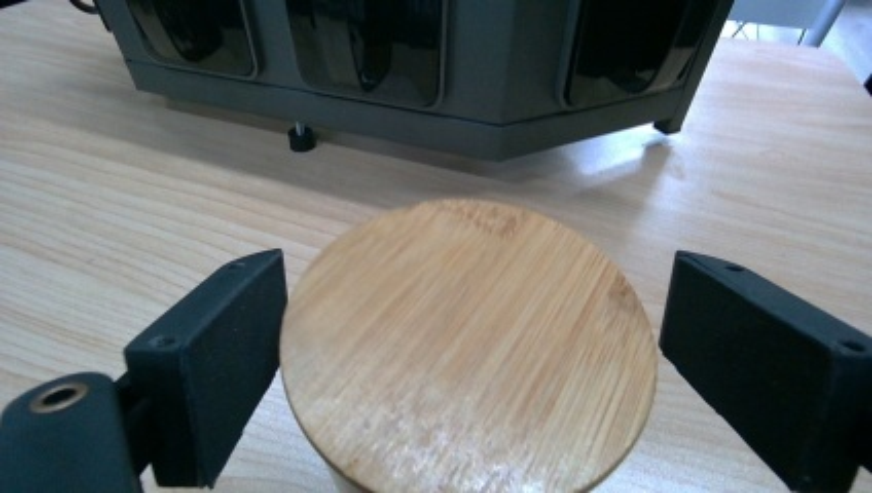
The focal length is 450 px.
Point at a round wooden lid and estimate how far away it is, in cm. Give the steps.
Position in the image: (469, 350)
Endpoints: (282, 346), (655, 346)
Span in the image = 655 - 282 = 373 px
Real span: about 5.9 cm
Depth = focal length * real span / span in the image = 450 * 5.9 / 373 = 7.1 cm
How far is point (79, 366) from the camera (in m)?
0.171
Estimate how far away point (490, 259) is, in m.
0.094
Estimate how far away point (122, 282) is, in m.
0.202
